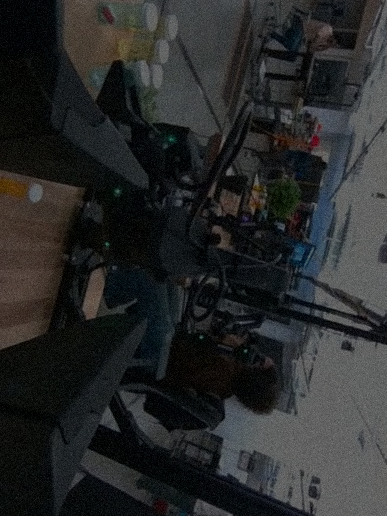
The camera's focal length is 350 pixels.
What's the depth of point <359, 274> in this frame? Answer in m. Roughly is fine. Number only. 4.7
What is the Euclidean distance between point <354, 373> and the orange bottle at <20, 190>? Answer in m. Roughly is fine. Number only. 5.0
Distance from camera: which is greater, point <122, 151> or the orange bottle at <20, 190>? orange bottle at <20, 190>
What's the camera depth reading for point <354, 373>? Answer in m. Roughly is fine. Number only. 4.6
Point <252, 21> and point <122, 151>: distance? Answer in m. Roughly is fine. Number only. 5.5
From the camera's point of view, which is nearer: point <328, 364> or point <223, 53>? point <223, 53>
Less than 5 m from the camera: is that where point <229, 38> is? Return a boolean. true
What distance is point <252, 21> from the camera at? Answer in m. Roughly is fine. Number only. 4.4
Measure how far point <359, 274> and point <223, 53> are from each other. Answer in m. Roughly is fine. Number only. 3.3
